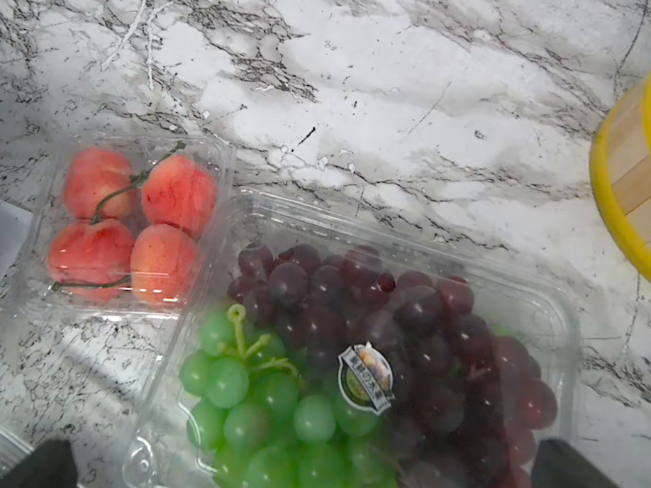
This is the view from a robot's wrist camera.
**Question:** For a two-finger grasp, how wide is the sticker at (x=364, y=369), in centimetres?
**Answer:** ~2.1 centimetres

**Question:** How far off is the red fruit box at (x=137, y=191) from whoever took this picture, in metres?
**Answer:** ~0.266 metres

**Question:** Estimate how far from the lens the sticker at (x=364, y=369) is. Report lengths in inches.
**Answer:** ~7.4 inches

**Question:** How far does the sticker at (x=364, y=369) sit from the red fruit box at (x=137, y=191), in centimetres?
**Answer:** ~15.6 centimetres

